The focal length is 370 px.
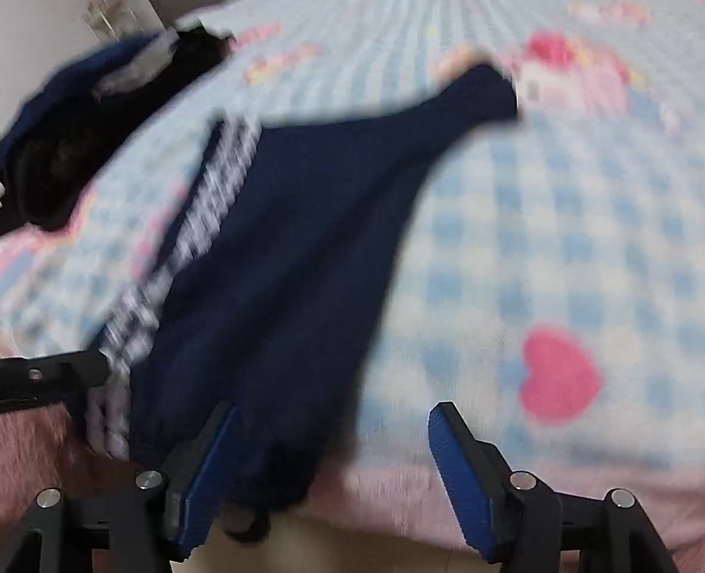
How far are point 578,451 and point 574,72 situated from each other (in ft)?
1.002

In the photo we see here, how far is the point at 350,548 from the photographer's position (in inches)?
18.98

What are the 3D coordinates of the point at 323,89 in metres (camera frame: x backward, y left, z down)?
(-0.313, 0.026, -0.189)

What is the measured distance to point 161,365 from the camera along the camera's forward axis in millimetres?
163

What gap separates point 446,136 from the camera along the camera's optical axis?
0.655 ft

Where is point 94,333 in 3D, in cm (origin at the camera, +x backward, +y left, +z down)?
(-19.8, 17.1, 2.8)

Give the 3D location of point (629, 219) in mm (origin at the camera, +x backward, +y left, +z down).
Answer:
(-132, -129, -34)

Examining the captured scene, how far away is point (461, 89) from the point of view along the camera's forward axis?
215mm

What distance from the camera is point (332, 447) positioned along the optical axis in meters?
0.140

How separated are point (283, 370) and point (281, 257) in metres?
0.059

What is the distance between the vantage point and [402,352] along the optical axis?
140mm

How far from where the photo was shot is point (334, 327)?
0.152m

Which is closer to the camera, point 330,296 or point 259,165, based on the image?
point 330,296

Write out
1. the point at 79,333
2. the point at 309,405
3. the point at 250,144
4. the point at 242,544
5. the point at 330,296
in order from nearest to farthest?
the point at 309,405 → the point at 330,296 → the point at 79,333 → the point at 250,144 → the point at 242,544

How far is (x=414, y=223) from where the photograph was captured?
0.555ft

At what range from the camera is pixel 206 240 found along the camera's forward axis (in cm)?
20.9

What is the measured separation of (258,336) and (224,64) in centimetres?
54.6

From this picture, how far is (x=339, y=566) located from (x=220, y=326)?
531 millimetres

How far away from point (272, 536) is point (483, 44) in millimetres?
775

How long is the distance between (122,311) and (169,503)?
0.174m

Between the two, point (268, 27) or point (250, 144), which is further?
point (268, 27)

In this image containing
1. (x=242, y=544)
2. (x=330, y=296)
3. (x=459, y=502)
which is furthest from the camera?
(x=242, y=544)

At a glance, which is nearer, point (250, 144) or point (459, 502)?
point (459, 502)
